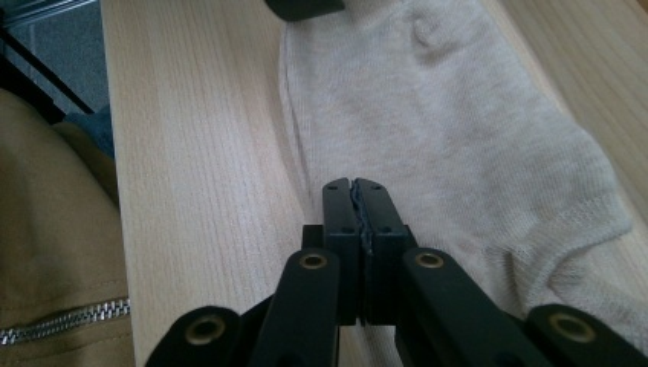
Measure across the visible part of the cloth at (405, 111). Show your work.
Actual span ≈ 13.1 cm
Endpoints: (281, 47), (630, 227)
Span in pixels = sqrt((630 - 281)^2 + (227 - 47)^2) = 393 px
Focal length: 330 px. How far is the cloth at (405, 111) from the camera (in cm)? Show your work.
Distance = focal length * actual span / span in pixels = 330 * 13.1 / 393 = 11.0 cm
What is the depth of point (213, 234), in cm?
12.0
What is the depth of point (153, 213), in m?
0.125
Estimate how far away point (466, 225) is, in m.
0.103
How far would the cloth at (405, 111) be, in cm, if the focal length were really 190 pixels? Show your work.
Distance = focal length * actual span / span in pixels = 190 * 13.1 / 393 = 6.3 cm
